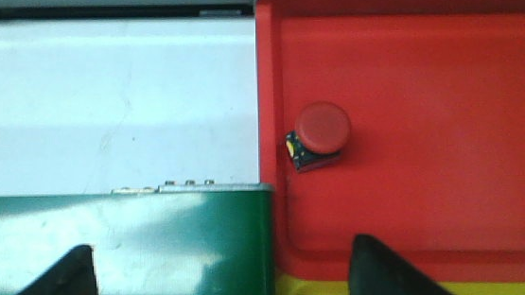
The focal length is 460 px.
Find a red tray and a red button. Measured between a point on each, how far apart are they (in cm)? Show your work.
Red tray: pixel (423, 64), depth ≈ 40.6 cm
Red button: pixel (322, 124), depth ≈ 31.8 cm
Difference in the image plane ≈ 12.0 cm
Depth difference = 40.6 - 31.8 = 8.8 cm
Straight-line distance = √(difference in the image plane² + depth difference²) = √(12.0² + 8.8²) = 14.9 cm
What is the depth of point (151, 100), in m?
0.41
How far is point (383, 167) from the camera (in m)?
0.38
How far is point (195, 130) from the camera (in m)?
0.40
